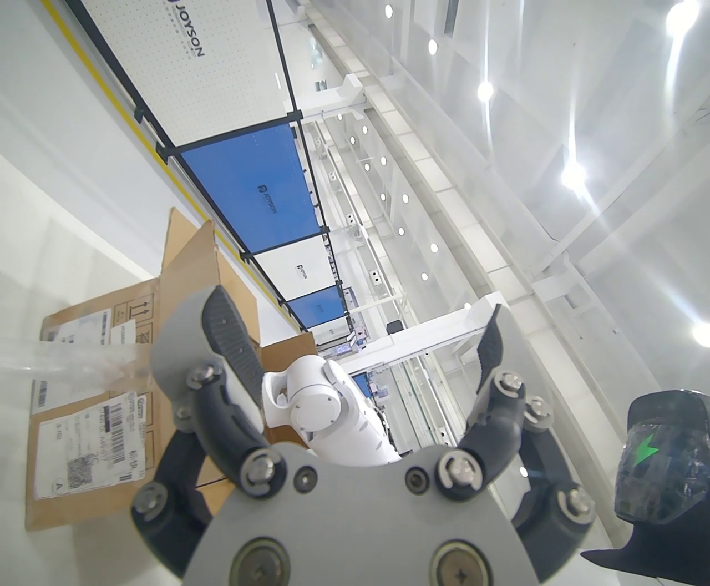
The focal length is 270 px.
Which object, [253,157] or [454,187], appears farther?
[454,187]

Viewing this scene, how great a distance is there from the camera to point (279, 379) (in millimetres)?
413

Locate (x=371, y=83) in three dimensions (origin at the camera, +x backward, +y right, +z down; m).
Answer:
(-6.958, 0.232, -5.660)

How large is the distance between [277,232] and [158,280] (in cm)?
297.3

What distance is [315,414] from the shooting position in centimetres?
37.0

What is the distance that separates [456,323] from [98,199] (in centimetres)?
573.1

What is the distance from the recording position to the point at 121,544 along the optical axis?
29.3cm

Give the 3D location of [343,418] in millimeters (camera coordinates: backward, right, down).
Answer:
(-395, -29, 188)

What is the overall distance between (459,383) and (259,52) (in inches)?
281.06

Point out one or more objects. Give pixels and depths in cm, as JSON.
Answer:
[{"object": "box", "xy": [189, 268], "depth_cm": 27.0}]

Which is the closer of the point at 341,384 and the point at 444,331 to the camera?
the point at 341,384

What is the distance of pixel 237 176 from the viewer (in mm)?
2400

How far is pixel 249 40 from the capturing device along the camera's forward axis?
5.368ft

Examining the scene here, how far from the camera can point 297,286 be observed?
13.596 ft

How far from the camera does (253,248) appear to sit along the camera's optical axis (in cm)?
317.6

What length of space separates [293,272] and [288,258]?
32.0cm

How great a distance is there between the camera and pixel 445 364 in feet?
22.94
